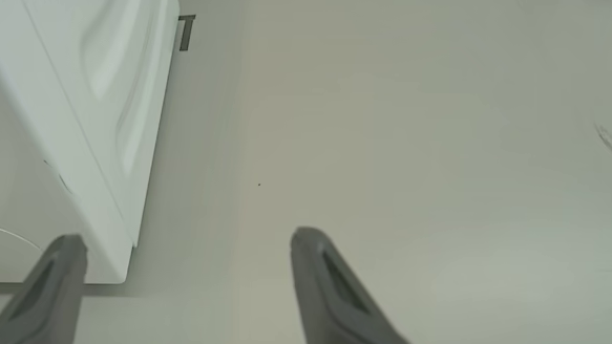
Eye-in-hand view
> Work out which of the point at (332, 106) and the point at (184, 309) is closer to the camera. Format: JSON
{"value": "point at (184, 309)"}
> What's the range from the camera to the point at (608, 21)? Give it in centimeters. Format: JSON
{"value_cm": 69.2}
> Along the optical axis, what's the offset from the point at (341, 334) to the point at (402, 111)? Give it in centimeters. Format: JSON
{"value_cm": 51.7}
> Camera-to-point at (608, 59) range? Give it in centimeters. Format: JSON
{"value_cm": 64.9}
